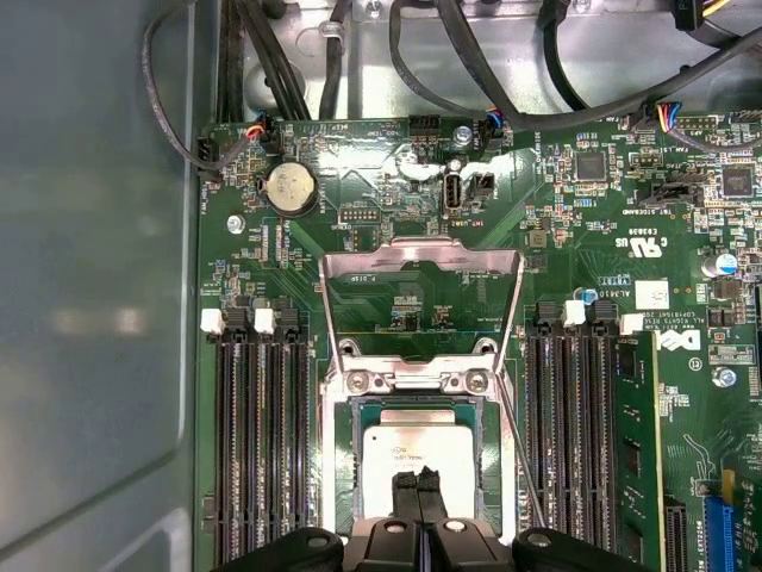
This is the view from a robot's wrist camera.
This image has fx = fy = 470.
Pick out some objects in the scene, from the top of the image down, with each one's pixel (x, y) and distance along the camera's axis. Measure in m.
1. black cable: [460, 33], 0.139 m
2. black cable: [710, 33], 0.175 m
3. black cable: [235, 37], 0.215 m
4. black cable: [270, 42], 0.209 m
5. black cable: [557, 75], 0.198 m
6. black cable: [150, 86], 0.158 m
7. black cable: [283, 101], 0.210 m
8. black cable: [328, 104], 0.211 m
9. black cable: [675, 134], 0.174 m
10. green motherboard: [578, 314], 0.170 m
11. black RAM slot: [600, 340], 0.181 m
12. black RAM slot: [548, 344], 0.184 m
13. black RAM slot: [532, 362], 0.185 m
14. metal CPU socket bracket: [350, 374], 0.185 m
15. black RAM slot: [299, 379], 0.189 m
16. black RAM slot: [270, 379], 0.189 m
17. black RAM slot: [251, 387], 0.187 m
18. black RAM slot: [586, 424], 0.182 m

